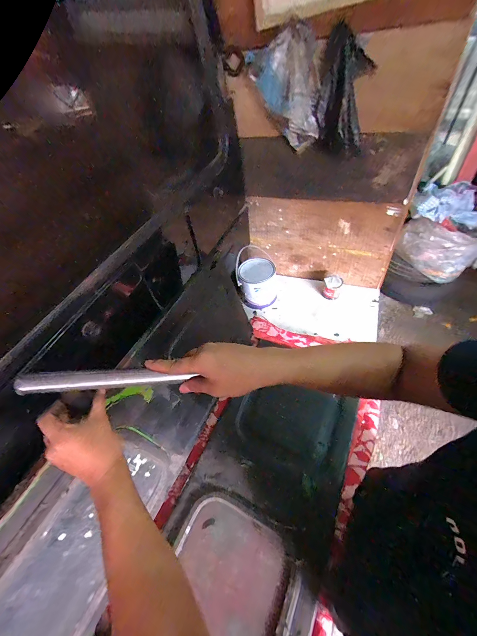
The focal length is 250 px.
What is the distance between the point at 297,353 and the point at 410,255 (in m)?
1.47

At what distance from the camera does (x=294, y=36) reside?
53.7cm

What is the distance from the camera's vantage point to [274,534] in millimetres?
567

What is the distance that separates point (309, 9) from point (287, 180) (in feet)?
1.22

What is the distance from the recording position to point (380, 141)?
0.61m

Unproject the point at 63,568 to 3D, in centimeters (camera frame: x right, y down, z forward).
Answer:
(-29.8, 42.8, 43.1)

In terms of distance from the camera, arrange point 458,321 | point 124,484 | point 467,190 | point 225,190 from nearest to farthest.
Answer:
point 124,484
point 225,190
point 467,190
point 458,321

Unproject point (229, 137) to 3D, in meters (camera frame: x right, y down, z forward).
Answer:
(-0.027, -0.561, 0.787)

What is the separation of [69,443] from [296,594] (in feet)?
1.79

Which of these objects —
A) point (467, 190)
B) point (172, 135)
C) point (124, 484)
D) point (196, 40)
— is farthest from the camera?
point (467, 190)

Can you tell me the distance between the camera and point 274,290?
1.08 metres

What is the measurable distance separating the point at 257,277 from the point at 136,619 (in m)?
0.85

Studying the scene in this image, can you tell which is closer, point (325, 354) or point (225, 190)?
point (325, 354)

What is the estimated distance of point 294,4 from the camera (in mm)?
647

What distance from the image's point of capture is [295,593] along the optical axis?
1.655 feet

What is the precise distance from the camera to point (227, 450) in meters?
0.69

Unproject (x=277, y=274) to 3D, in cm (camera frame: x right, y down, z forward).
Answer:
(17.3, -19.5, 113.4)

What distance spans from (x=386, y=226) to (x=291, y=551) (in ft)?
2.99

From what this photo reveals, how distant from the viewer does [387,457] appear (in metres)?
1.19

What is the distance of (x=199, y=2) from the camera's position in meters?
0.52

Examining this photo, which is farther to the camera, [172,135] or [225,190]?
[225,190]

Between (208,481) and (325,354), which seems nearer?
(325,354)

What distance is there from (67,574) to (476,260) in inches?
78.26
